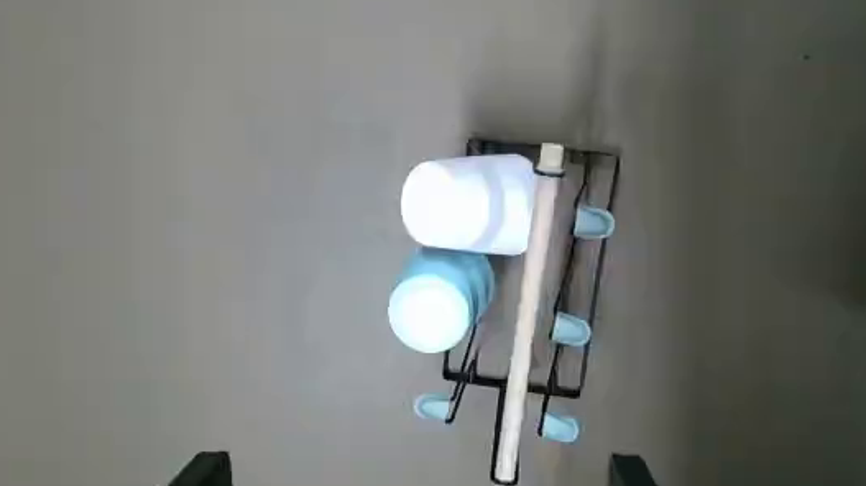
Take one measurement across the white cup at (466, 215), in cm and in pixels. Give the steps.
True size ≈ 6.5 cm
Edge pixels: (465, 249), (470, 156)
Size in the image = √((470 − 465)² + (249 − 156)²) = 93 px
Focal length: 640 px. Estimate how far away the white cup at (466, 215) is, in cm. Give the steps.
Distance = focal length × true size / size in the image = 640 × 6.5 / 93 = 44.7 cm
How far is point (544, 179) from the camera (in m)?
0.393
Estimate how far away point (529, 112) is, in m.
0.553
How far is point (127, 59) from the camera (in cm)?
57.3
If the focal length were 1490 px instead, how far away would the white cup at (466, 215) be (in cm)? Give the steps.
Distance = focal length × true size / size in the image = 1490 × 6.5 / 93 = 104.1 cm
